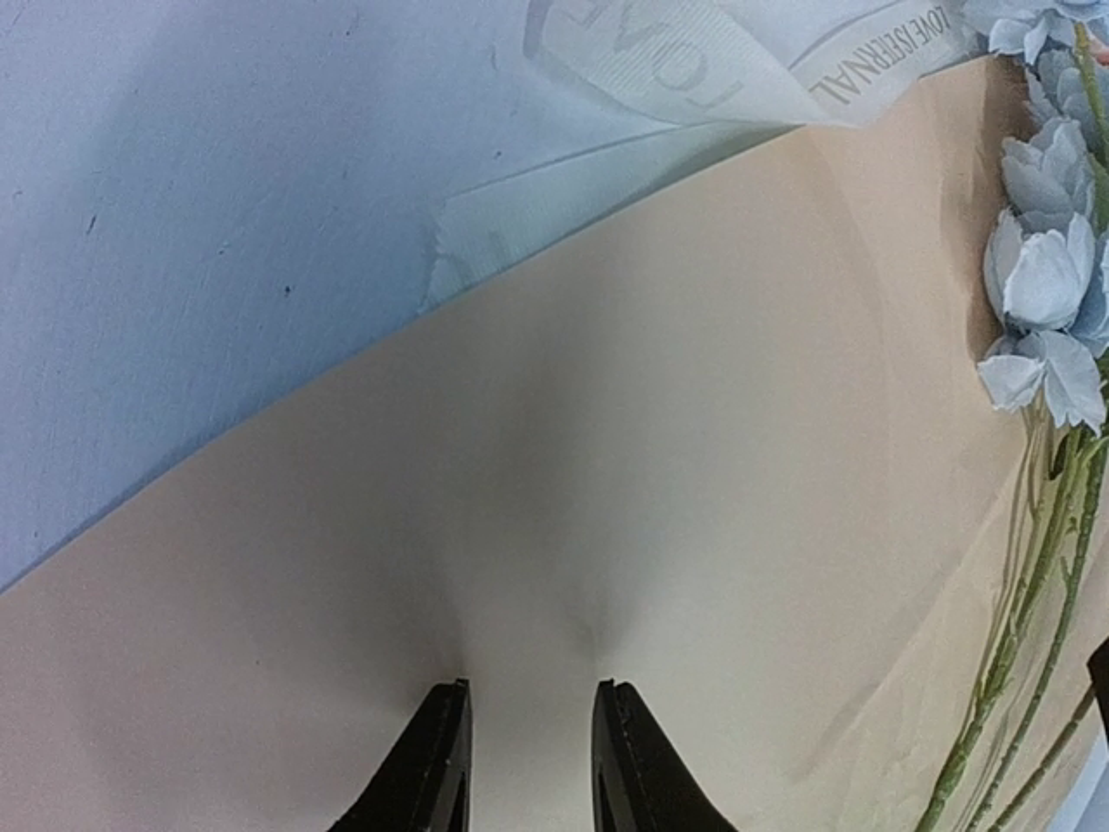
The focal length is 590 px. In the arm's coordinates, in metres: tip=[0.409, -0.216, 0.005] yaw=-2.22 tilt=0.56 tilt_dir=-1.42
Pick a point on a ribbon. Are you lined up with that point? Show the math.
Ribbon: at (693, 70)
Where the gripper would land: (528, 688)
Gap right in the picture ~ 0.035 m
Gap up in the picture ~ 0.118 m
Picture right, in the arm's axes = (cos(yaw), sin(yaw)) = (cos(-2.22), sin(-2.22)) = (-0.605, -0.797)
Picture up, in the arm's axes = (-sin(yaw), cos(yaw)) = (0.797, -0.605)
Move = gap right * picture right + gap up * picture up = 0.035 * (-0.605, -0.797) + 0.118 * (0.797, -0.605) = (0.073, -0.099) m
New position = tip + move = (0.409, -0.216) + (0.073, -0.099) = (0.482, -0.315) m
Distance to move = sqrt(0.073**2 + (-0.099)**2) = 0.123 m
Lined up (within 0.02 m)? 0.123 >= 0.02, so no
